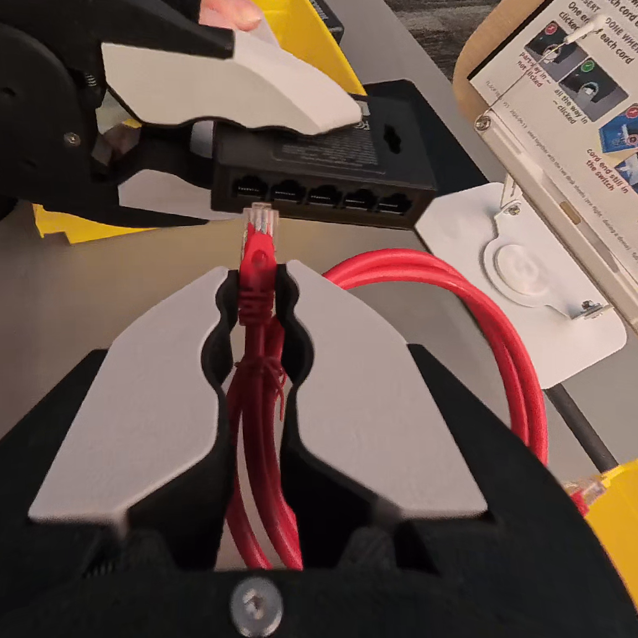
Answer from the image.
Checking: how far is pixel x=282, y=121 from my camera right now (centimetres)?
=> 15 centimetres.
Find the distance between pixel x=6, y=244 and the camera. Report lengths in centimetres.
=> 34 centimetres.
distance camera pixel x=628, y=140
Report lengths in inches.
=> 13 inches.
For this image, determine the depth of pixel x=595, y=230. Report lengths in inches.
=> 14 inches.
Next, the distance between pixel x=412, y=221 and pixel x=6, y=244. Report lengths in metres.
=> 0.34 metres.
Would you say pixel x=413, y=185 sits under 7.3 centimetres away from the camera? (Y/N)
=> N.
